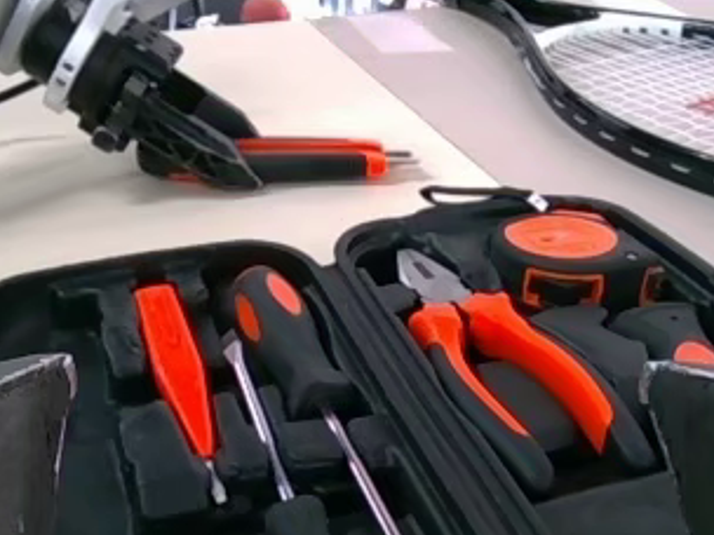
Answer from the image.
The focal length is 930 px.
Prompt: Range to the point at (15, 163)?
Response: Maybe 52.2 cm.

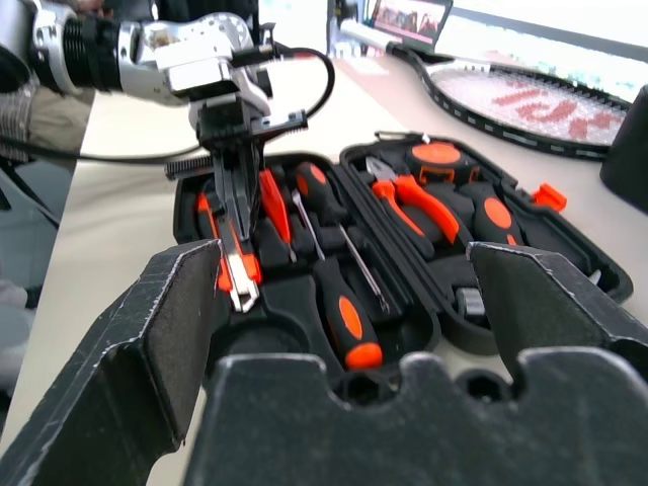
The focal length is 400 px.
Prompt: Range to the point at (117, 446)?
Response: Maybe 6.0 cm.

